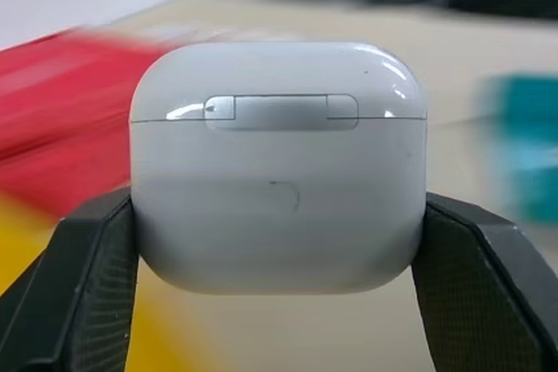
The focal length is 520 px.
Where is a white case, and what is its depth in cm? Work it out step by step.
Location: (277, 165)
Edge pixels: (131, 168), (425, 168)
Size in pixels = 425 − 131 = 294 px
Actual size ≈ 5.0 cm
Distance from the camera = focal length × actual size ÷ size in pixels = 520 × 5.0 ÷ 294 = 8.8 cm
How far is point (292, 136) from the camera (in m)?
0.081
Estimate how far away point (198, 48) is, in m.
0.090
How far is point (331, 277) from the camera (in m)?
0.087
